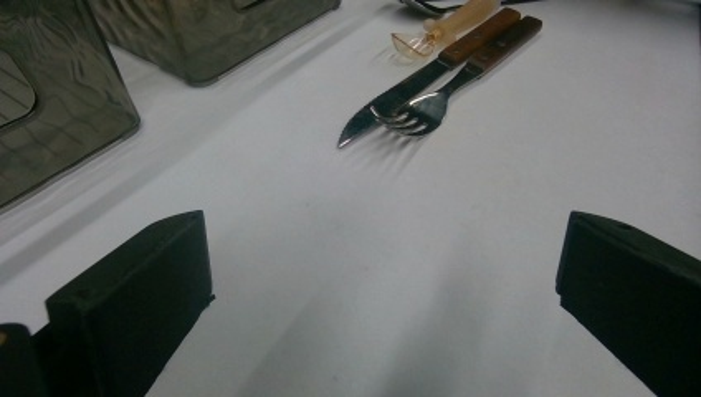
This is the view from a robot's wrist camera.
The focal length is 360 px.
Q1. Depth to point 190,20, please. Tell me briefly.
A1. Estimated at 181 millimeters.

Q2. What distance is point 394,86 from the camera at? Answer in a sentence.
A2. That's 215 millimeters.

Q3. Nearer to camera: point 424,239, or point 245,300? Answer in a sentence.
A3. Point 245,300 is closer.

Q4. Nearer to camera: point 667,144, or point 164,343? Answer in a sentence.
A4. The closer one is point 164,343.

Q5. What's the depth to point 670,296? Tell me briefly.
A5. Roughly 61 millimeters.

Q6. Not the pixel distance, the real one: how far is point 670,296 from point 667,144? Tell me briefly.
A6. Around 204 millimeters.

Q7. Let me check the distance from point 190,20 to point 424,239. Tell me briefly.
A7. Roughly 158 millimeters in a straight line.

